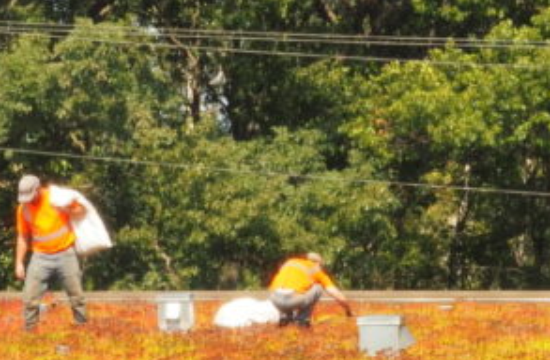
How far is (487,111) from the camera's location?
40981 millimetres

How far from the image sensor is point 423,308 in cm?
2814

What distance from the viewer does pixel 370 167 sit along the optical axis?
43.2 metres

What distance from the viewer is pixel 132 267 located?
44.0 m

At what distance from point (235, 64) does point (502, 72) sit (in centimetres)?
832

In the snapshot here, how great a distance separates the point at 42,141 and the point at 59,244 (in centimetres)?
2149

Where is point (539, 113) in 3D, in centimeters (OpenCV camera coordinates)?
(600, -151, 4045)

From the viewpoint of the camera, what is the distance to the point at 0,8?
45093mm

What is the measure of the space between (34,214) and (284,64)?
2496cm

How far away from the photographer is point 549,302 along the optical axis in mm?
29649

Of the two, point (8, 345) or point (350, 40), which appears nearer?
point (8, 345)

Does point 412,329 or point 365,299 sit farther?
point 365,299

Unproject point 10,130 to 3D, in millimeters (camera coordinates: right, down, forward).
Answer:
(-6157, -1160, 41851)

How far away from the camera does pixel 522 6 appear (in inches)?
1780

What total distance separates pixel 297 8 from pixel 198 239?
305 inches

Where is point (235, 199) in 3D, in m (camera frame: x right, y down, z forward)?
(-0.93, 0.46, 42.26)

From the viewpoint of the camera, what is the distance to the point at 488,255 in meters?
48.1

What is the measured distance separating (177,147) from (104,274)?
3840 mm

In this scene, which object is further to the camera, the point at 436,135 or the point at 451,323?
the point at 436,135

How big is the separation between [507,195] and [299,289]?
78.3 ft

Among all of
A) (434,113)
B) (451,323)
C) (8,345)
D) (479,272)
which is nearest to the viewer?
(8,345)

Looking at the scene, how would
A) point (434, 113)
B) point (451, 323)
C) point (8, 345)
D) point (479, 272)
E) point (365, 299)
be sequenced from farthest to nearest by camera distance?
1. point (479, 272)
2. point (434, 113)
3. point (365, 299)
4. point (451, 323)
5. point (8, 345)

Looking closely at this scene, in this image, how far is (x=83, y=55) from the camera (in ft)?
136
